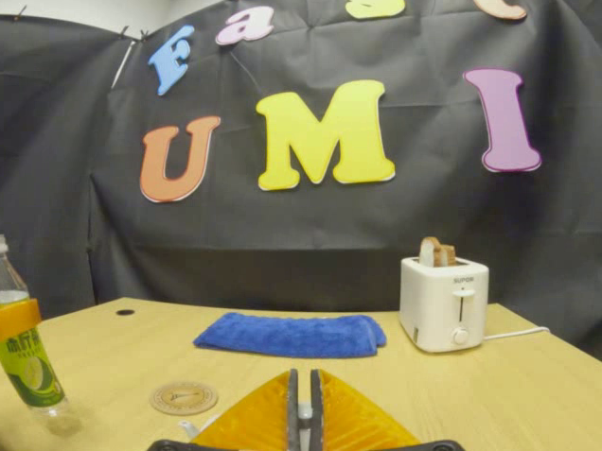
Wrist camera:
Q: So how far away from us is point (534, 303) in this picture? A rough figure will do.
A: 60 cm
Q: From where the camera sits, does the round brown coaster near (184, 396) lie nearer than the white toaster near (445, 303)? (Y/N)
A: Y
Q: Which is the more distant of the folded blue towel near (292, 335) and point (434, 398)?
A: the folded blue towel near (292, 335)
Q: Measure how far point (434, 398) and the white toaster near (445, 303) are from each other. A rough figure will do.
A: 19 cm
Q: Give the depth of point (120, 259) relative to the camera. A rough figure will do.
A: 105 cm
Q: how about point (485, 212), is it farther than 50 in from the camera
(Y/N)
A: N
